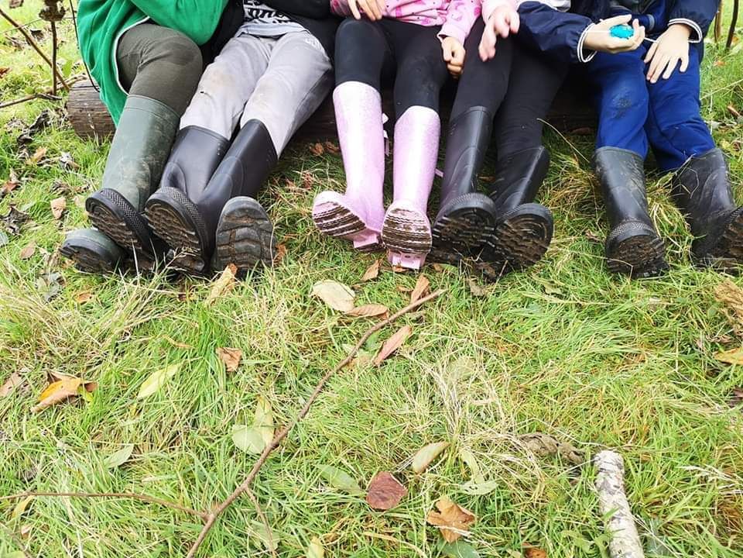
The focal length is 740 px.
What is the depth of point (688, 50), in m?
1.37
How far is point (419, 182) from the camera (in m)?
1.24
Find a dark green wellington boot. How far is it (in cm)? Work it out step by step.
Location: (133, 174)
Edges: (119, 244), (148, 98)
Size in pixels = √((148 − 119)² + (244 − 98)²) = 149 px
Actual size ≈ 25.3 cm
Depth = focal length × actual size / size in pixels = 740 × 25.3 / 149 = 125.7 cm
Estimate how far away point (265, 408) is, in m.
1.07
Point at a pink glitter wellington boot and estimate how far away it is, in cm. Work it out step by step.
Location: (358, 168)
Edges: (354, 246), (361, 83)
Size in pixels = √((361 − 354)² + (246 − 83)²) = 163 px
Actual size ≈ 27.6 cm
Depth = focal length × actual size / size in pixels = 740 × 27.6 / 163 = 125.3 cm
